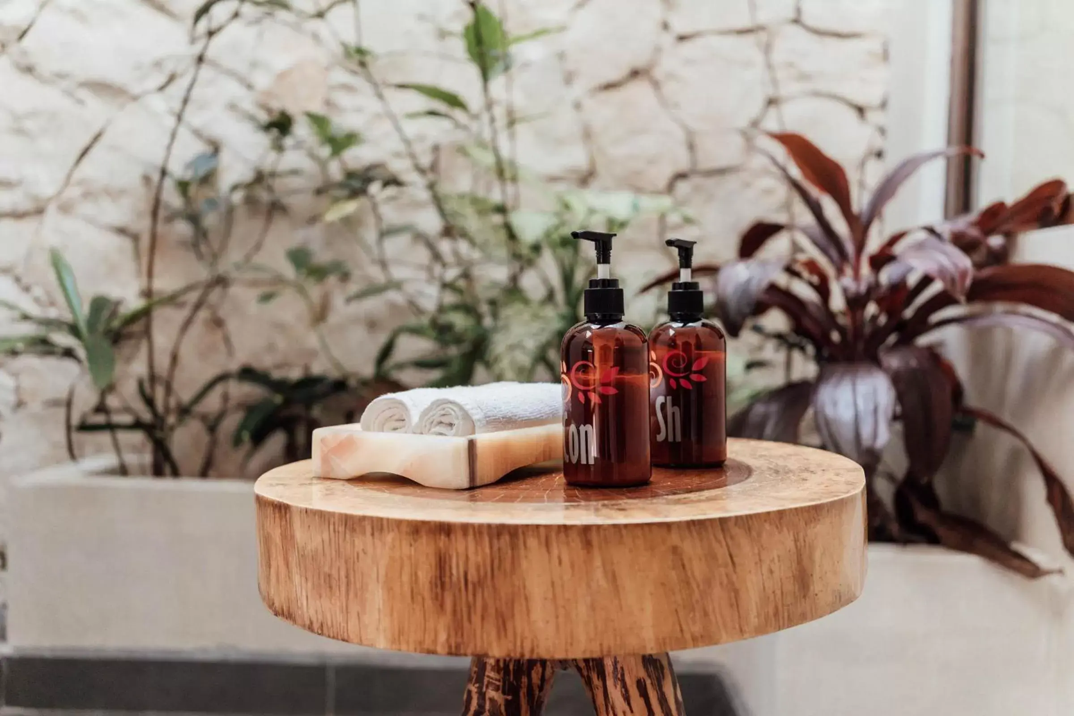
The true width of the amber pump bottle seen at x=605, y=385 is 0.063 m.
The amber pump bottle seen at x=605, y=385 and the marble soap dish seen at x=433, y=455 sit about 0.139 m from each other.
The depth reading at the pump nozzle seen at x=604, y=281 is 0.875 m.
